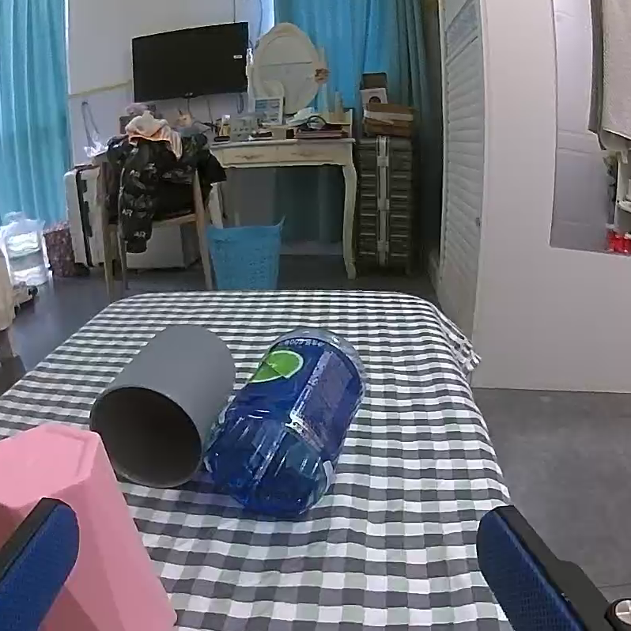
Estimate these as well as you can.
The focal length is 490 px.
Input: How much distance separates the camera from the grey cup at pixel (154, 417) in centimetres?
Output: 32.3 cm
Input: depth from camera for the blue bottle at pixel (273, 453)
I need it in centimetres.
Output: 23.9 cm
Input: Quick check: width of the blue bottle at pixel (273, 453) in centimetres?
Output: 6.1 cm
